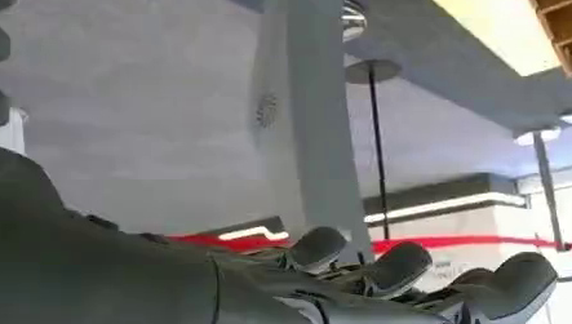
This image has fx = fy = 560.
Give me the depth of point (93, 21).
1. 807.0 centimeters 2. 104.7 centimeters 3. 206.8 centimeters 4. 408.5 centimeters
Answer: 3. 206.8 centimeters
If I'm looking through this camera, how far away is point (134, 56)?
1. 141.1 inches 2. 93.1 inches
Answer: 2. 93.1 inches
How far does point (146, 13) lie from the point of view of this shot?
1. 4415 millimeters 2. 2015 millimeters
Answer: 2. 2015 millimeters
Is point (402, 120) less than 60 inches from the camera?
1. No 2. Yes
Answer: 1. No
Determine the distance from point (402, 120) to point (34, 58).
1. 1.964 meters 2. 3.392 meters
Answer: 1. 1.964 meters
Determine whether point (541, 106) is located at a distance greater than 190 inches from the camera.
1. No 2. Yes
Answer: 1. No
